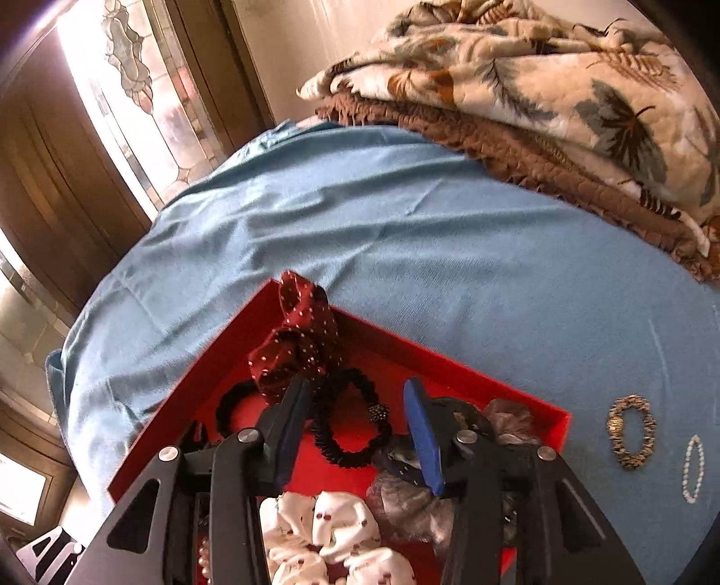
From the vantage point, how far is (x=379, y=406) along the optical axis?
0.540 ft

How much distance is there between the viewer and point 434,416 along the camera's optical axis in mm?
85

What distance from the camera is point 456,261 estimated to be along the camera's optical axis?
0.241 metres

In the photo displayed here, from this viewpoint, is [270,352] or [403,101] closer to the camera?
[270,352]

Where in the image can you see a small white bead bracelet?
[693, 468]

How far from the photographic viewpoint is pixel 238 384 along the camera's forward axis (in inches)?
7.46

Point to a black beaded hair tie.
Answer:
(351, 423)

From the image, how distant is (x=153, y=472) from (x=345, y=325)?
15.3 cm

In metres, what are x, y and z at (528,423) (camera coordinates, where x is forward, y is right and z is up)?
(0.121, 0.096, -0.062)

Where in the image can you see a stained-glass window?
[131,90]

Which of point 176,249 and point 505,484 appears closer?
point 505,484

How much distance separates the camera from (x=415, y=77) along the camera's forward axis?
28.5 cm

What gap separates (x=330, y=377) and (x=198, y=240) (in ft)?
0.947

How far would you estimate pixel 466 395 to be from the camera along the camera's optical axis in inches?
6.50

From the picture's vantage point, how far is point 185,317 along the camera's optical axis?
26.1cm

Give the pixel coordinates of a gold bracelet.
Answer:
[630,432]

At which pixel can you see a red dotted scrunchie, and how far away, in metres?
(297, 342), 0.144 metres

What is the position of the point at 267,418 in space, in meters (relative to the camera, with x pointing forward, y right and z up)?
(0.085, -0.029, -0.036)

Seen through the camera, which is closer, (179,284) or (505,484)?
(505,484)

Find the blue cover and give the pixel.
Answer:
(405, 234)

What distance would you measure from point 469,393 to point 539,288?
12.7 cm

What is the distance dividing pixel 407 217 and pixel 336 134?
9.82 inches

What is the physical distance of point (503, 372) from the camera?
0.176 meters
